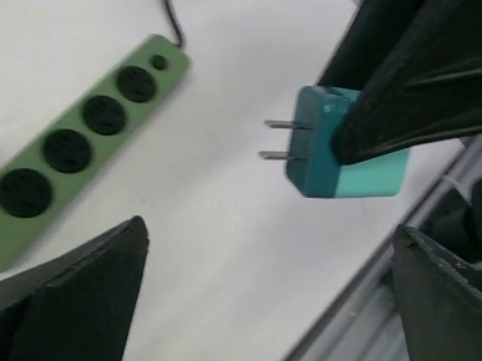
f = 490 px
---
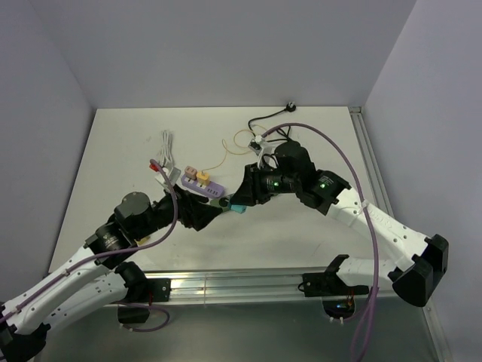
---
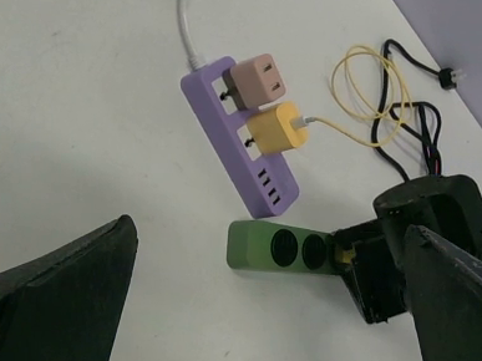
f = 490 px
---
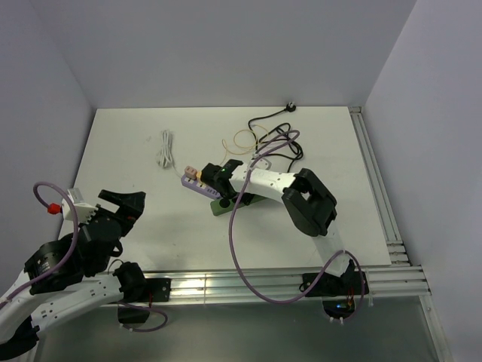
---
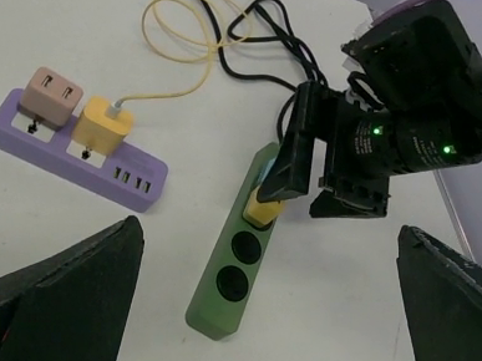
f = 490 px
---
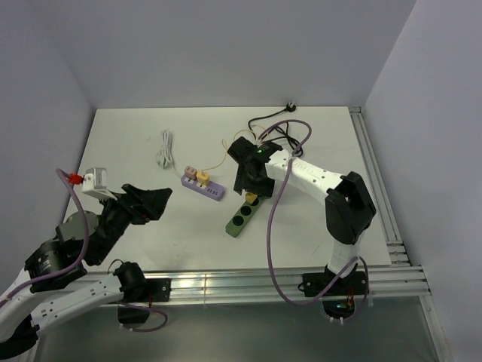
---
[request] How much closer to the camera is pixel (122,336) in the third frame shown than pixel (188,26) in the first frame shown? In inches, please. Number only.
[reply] 5.4
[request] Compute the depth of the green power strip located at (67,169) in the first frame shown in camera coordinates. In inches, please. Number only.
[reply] 14.5
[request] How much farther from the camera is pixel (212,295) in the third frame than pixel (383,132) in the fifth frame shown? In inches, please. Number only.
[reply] 2.9
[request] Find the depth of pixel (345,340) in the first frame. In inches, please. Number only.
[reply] 17.8
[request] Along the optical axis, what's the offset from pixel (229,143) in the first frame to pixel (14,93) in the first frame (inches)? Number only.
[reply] -3.2
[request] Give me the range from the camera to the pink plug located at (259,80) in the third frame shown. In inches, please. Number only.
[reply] 16.6
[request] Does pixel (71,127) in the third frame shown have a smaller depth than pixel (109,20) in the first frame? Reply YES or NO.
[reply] YES
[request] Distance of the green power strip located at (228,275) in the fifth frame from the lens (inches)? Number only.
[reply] 19.4
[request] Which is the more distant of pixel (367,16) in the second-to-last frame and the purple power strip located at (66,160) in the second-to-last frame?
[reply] pixel (367,16) in the second-to-last frame
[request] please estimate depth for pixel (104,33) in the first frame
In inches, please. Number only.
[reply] 18.5
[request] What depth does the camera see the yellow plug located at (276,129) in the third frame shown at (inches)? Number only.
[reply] 17.5
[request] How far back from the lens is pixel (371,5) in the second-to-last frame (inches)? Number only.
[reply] 39.7
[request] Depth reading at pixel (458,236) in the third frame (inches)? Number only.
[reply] 12.4
